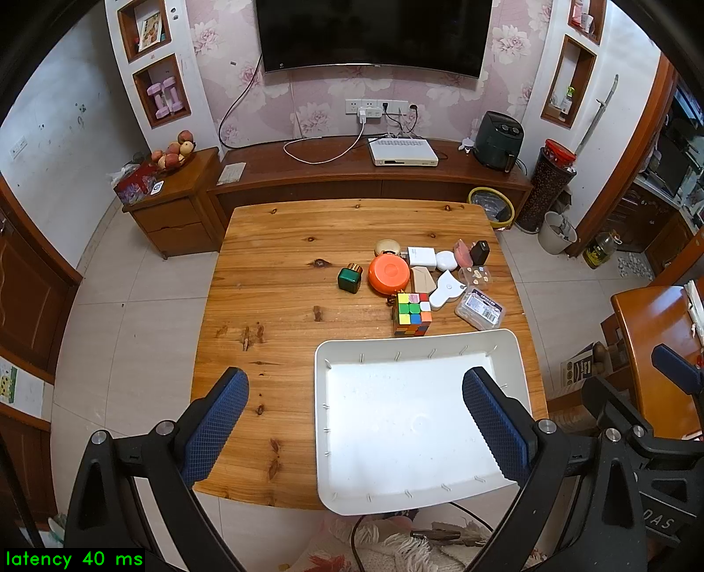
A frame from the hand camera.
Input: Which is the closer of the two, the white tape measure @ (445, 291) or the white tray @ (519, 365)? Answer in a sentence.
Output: The white tray is nearer the lens.
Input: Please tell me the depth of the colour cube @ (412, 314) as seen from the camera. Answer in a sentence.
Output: It's 42.0cm away.
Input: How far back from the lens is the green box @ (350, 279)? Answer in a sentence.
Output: The camera is 47.3cm from the green box @ (350, 279).
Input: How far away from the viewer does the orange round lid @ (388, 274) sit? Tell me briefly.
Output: Around 47.4cm.
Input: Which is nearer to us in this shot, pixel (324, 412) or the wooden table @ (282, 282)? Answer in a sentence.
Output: Pixel (324, 412) is closer to the camera.
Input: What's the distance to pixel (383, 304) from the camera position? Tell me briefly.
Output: About 49.0cm from the camera.
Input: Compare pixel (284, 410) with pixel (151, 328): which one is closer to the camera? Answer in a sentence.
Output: Pixel (284, 410) is in front.
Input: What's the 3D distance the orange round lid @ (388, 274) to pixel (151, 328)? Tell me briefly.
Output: Approximately 131.6cm.
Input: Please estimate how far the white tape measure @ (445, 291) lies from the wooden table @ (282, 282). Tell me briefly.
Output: Roughly 31.2cm in a straight line.
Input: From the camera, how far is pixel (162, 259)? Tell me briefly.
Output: Maybe 135.1cm.
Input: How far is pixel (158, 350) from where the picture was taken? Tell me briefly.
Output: 107.1cm.
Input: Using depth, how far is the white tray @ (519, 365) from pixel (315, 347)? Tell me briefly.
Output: Roughly 33.5cm.
